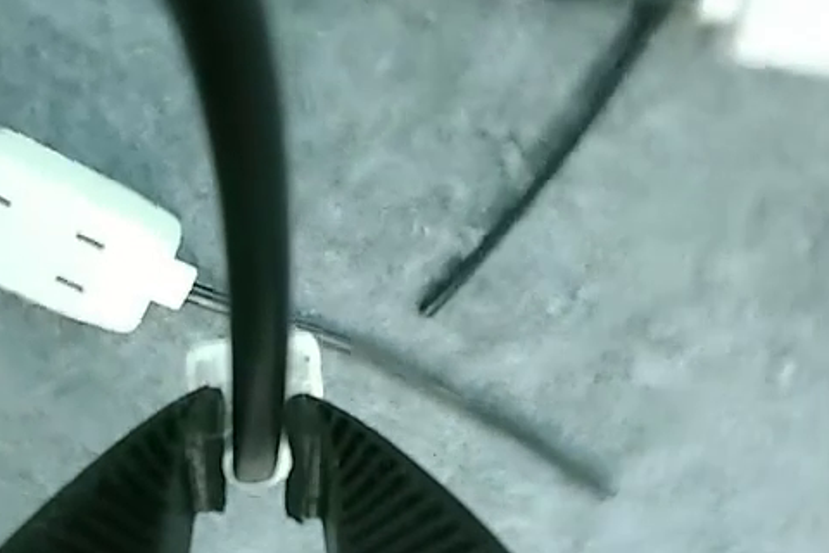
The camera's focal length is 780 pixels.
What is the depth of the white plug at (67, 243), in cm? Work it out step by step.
Real span: about 3.2 cm
Edges: (40, 303), (100, 174)
Span in pixels = sqrt((100 - 40)^2 + (303 - 174)^2) = 142 px
Distance = focal length * real span / span in pixels = 780 * 3.2 / 142 = 17.6 cm
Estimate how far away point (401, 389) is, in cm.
20.8
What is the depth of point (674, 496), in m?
0.225
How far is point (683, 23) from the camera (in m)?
0.177
